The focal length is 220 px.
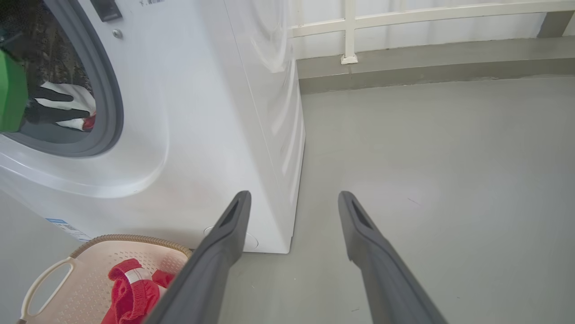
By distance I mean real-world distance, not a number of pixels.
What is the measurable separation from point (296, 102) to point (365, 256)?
557mm

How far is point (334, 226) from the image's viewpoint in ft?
1.744

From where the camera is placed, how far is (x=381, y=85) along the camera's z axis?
960 mm

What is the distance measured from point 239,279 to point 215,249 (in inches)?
18.13

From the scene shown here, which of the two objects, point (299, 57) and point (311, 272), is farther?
point (299, 57)

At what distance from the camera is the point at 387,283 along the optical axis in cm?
6.5

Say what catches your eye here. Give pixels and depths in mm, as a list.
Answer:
- white railing (404, 17): 908 mm

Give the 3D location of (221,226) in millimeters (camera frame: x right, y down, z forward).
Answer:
(-24, 17, 83)

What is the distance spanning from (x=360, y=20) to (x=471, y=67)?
49.1 cm

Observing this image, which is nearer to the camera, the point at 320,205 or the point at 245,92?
the point at 245,92

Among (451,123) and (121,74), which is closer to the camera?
(121,74)

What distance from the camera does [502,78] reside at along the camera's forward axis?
0.848 m

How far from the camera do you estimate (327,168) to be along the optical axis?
0.674 metres

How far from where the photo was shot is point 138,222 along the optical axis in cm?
45.3

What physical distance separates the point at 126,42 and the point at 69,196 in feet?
1.210

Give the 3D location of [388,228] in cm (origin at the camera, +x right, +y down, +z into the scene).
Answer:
(23.5, 11.0, 50.2)

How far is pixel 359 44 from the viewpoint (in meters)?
1.095

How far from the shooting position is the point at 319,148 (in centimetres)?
74.5
